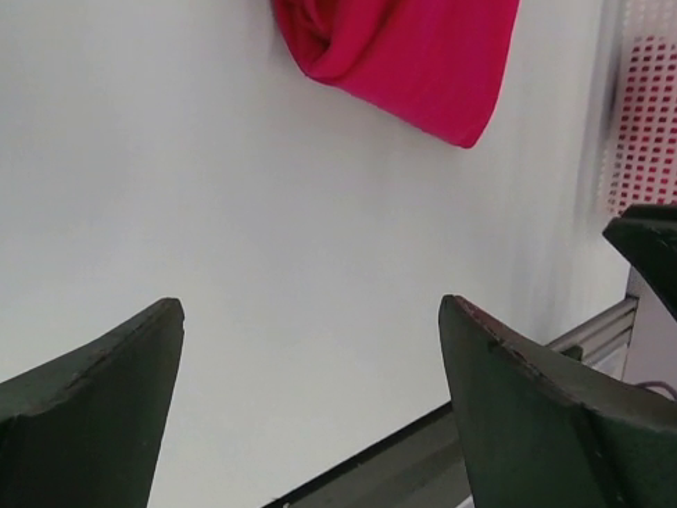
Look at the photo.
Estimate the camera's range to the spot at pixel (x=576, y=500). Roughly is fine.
76 mm
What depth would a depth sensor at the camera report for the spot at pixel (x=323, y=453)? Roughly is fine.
404 mm
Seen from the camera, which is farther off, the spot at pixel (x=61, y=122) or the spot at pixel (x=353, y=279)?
the spot at pixel (x=353, y=279)
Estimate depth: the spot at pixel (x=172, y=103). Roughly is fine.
259 mm
